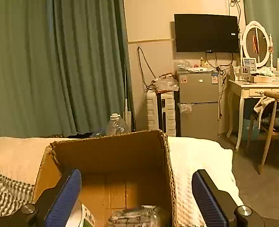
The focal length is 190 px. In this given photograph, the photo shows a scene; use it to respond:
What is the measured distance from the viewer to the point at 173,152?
0.60 metres

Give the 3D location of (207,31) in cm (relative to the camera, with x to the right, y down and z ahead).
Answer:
(71.3, -86.7, 183.5)

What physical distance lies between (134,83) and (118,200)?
6.089ft

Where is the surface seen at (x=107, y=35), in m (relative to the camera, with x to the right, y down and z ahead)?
(-0.360, -0.887, 2.069)

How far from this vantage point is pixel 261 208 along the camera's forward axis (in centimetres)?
103.0

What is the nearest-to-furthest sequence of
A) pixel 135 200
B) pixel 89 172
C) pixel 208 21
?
pixel 135 200 < pixel 89 172 < pixel 208 21

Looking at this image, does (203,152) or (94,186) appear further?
(203,152)

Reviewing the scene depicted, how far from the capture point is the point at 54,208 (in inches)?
3.01

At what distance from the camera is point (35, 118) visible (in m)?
1.74

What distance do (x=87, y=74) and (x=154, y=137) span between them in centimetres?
200.4

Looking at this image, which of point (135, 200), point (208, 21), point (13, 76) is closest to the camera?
point (135, 200)

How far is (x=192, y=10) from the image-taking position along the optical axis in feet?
6.00

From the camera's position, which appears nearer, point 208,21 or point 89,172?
point 89,172

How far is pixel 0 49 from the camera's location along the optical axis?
1.22 meters

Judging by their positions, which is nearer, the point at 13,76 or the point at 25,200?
the point at 25,200

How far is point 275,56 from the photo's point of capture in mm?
1751

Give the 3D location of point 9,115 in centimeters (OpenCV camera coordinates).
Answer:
(-108.6, 0.8, 135.2)

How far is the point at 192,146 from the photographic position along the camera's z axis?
2.061ft

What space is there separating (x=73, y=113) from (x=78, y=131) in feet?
0.82

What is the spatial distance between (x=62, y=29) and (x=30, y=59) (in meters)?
0.66

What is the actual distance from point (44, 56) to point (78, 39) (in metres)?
0.45

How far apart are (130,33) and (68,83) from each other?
963 mm

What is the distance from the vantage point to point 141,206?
347mm
